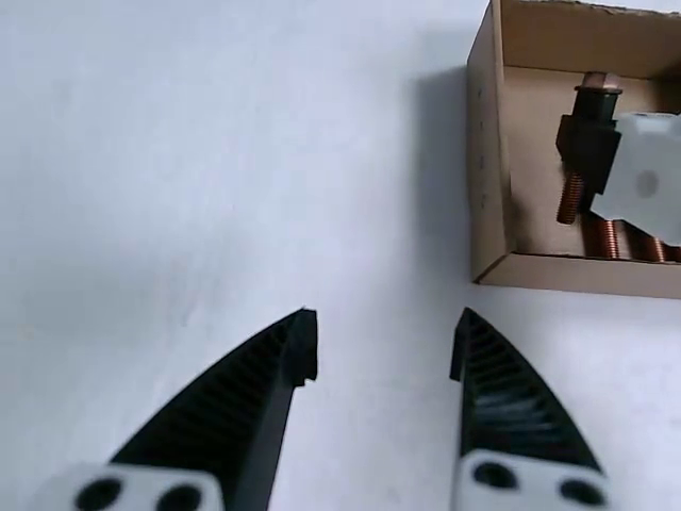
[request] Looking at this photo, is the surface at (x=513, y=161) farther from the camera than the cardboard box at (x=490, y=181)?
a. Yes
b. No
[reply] a.
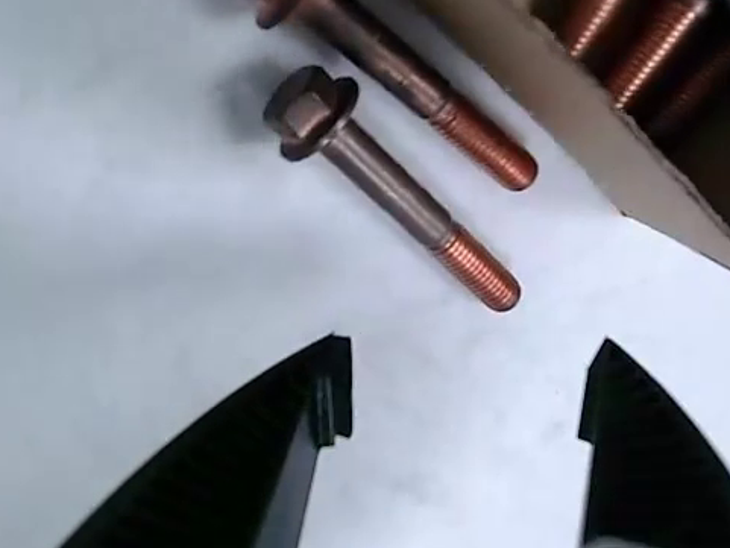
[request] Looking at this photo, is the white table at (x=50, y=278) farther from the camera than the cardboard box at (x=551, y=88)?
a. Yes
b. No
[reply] a.
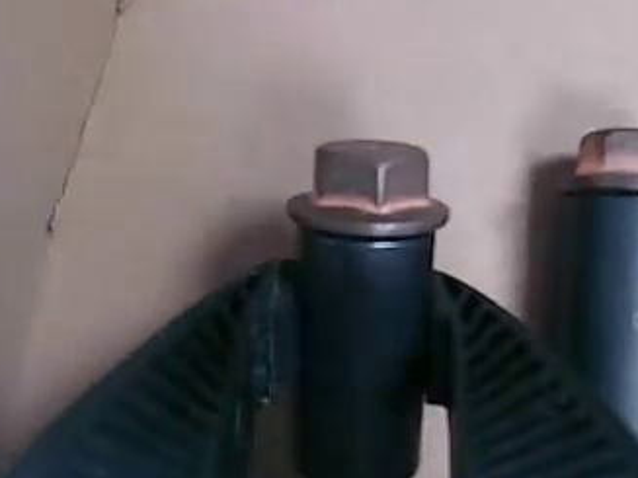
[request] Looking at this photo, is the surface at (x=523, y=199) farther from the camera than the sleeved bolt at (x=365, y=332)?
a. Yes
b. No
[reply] a.
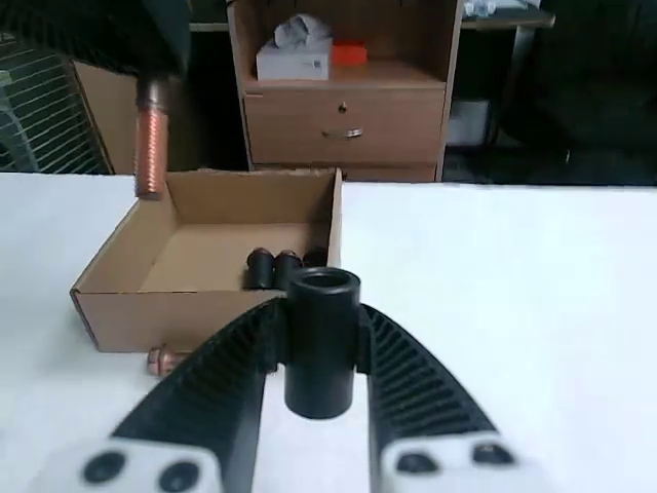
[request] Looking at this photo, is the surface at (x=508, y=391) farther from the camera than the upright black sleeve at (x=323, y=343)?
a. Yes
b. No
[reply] a.
